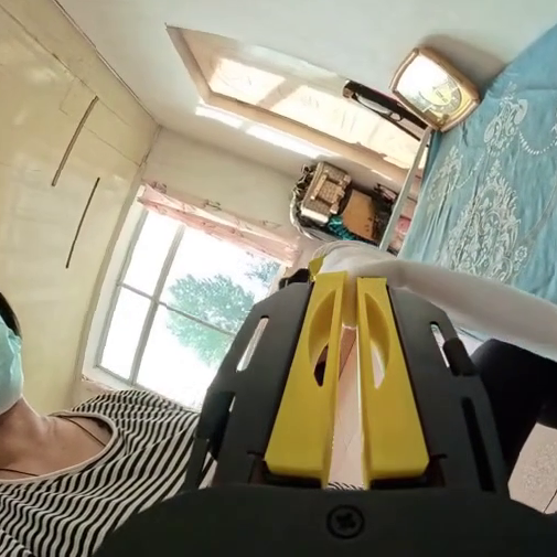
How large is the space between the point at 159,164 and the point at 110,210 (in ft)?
2.876

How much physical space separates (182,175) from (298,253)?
1848 millimetres

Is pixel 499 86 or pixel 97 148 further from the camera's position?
pixel 97 148

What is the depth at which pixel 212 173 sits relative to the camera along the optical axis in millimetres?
3922

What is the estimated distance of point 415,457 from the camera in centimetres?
5.5

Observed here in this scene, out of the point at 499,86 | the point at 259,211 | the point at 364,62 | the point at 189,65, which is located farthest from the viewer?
the point at 259,211

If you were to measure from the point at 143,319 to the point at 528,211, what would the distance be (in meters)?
4.719

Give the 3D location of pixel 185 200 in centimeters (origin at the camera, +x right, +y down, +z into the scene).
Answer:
(-121.9, -99.5, 393.0)

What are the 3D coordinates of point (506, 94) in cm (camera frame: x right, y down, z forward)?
(83.1, -72.8, 84.4)

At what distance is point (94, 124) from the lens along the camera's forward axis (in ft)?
9.449

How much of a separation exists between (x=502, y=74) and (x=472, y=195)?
61.9 cm

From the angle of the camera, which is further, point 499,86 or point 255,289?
point 255,289

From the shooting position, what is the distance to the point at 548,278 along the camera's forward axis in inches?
18.15

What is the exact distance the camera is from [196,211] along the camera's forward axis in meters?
3.944

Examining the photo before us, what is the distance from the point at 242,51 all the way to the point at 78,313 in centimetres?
390.3

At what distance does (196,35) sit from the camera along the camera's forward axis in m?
1.855

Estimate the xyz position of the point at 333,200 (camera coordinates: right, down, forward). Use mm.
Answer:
(531, -784, 3008)

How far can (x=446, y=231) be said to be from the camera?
1063 mm

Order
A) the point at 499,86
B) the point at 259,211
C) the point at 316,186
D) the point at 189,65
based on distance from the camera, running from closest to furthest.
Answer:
the point at 499,86
the point at 189,65
the point at 316,186
the point at 259,211

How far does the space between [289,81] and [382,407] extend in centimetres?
245.5

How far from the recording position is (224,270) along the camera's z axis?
13.837ft

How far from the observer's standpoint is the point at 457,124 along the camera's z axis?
1286 millimetres

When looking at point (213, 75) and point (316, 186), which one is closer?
point (213, 75)
